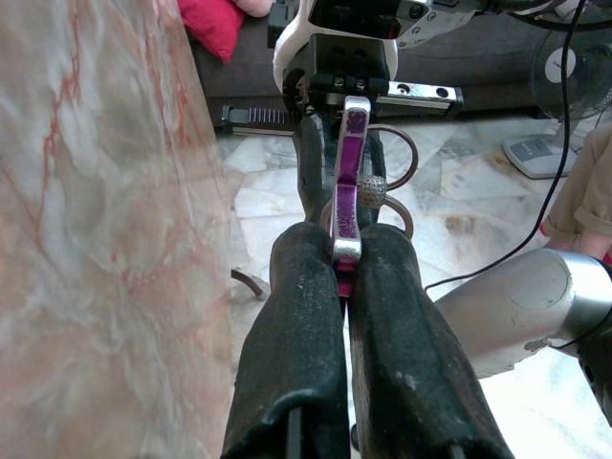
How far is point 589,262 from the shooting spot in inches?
13.03

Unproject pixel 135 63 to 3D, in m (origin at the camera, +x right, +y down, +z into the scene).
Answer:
(-0.202, -0.194, 0.445)

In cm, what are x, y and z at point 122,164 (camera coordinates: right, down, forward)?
(-17.8, -6.3, 36.7)

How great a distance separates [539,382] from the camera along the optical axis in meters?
0.894

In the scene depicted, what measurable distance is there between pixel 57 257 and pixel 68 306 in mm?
32

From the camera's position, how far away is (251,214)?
122.1cm

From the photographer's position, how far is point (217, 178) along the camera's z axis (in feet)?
2.711

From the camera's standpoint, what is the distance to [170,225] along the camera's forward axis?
18.68 inches

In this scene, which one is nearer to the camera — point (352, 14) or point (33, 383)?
point (352, 14)

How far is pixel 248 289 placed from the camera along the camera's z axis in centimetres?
105.5

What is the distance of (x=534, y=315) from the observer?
1.079 feet

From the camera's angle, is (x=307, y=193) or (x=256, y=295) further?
(x=256, y=295)

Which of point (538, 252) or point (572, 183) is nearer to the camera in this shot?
point (538, 252)

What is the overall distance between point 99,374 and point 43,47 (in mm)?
236

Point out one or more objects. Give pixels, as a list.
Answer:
- standing fan [550, 143]

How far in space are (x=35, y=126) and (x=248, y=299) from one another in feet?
2.704

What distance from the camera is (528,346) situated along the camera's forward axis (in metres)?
0.339

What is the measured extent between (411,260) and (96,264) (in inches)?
10.89
